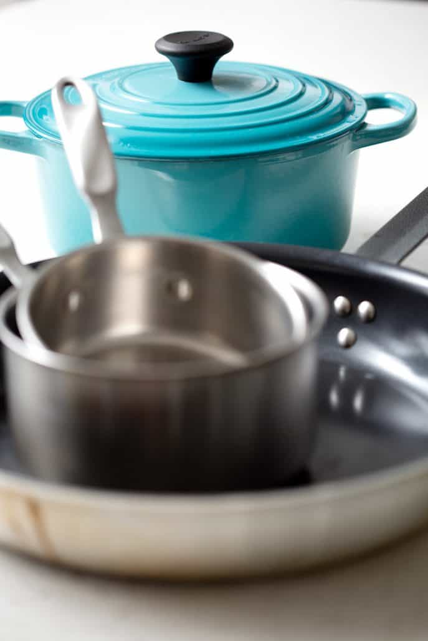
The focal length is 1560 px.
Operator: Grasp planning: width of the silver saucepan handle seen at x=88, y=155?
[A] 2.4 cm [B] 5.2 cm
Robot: [A] 2.4 cm
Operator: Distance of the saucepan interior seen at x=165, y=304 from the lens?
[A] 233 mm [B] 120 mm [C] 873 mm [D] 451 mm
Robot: [C] 873 mm
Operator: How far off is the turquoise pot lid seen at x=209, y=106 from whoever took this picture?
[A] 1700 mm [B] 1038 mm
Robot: [B] 1038 mm
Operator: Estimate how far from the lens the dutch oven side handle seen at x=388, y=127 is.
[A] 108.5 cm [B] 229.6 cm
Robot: [A] 108.5 cm
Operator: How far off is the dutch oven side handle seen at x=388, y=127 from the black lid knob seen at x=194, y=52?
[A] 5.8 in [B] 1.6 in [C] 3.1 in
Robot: [A] 5.8 in
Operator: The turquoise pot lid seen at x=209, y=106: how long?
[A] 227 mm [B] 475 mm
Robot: [A] 227 mm
